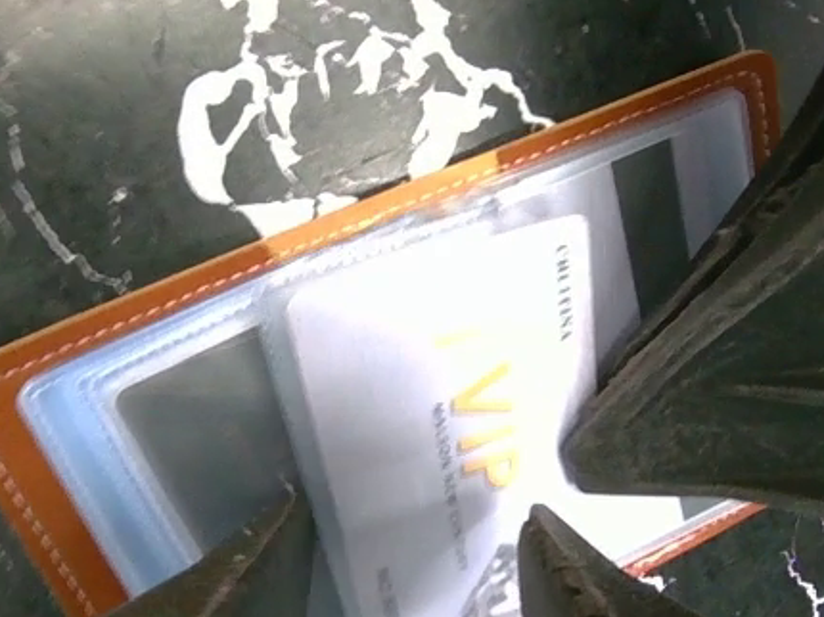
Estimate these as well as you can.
### Which way, right or left, should the card holder at 6,430 be shifted to be centred horizontally in the image?
Right

### Which way, left or right, should the silvery credit card at 437,458 be dragged across the image to reach the card holder at 6,430?
Left

